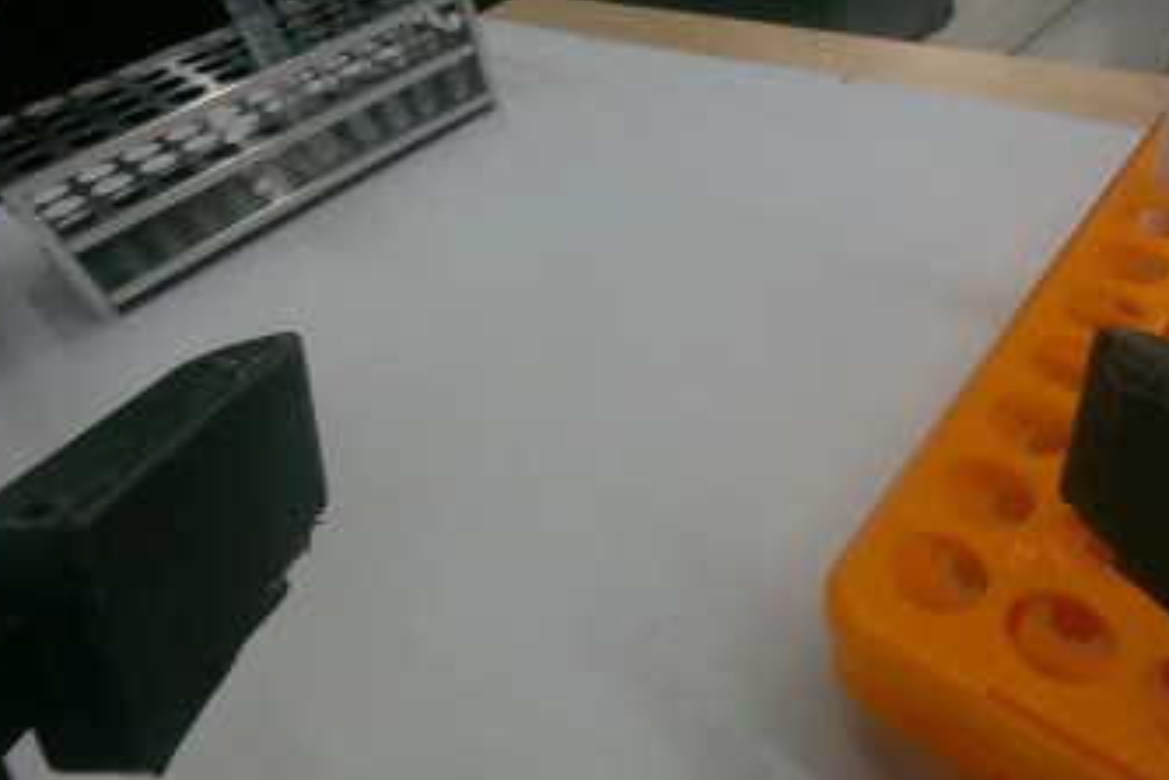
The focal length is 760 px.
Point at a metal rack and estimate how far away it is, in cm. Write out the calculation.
Pixel: (145, 166)
Opposite edges: (31, 227), (480, 48)
Apparent span = sqrt((480 - 31)**2 + (227 - 48)**2) = 483 px
Actual span ~ 23.8 cm
Depth = focal length * actual span / apparent span = 760 * 23.8 / 483 = 37.4 cm
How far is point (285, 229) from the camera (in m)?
0.395
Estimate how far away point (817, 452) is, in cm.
23.2
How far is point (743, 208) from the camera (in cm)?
33.8
